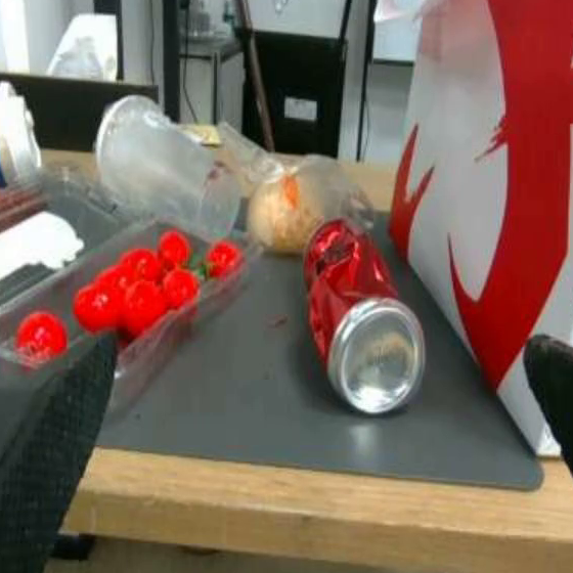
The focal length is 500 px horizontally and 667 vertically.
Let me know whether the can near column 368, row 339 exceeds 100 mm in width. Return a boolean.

false

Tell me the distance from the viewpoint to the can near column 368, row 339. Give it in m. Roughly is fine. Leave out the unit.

0.27

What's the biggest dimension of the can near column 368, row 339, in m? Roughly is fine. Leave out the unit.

0.13

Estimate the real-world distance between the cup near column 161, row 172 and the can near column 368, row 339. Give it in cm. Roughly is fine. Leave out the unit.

29

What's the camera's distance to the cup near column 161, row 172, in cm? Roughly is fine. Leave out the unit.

48

